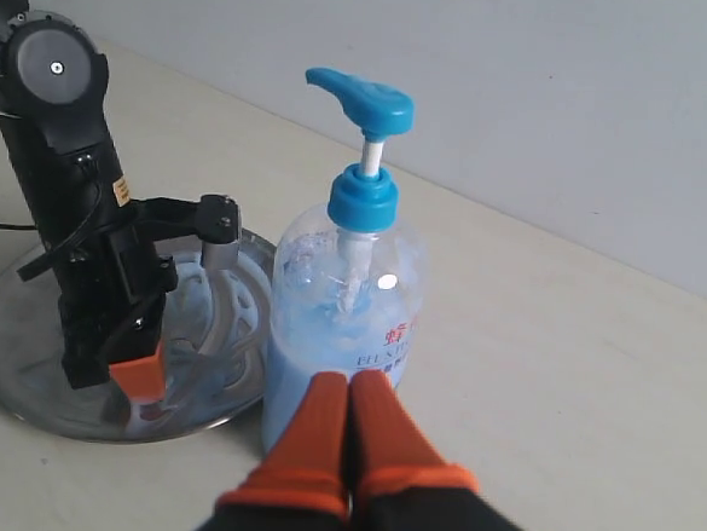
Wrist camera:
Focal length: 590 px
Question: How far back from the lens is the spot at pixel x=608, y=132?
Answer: Roughly 600 mm.

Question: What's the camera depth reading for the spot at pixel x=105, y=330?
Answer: Roughly 352 mm.

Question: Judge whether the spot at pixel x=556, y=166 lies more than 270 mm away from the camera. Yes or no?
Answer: Yes.

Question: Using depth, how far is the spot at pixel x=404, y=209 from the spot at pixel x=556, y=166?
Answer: Roughly 170 mm.

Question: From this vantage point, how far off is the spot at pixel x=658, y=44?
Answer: Roughly 538 mm.

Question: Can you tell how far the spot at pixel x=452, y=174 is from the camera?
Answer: Roughly 720 mm.

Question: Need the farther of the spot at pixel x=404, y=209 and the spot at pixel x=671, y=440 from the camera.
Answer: The spot at pixel x=404, y=209.

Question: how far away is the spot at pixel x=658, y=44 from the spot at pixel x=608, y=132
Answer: Roughly 91 mm.

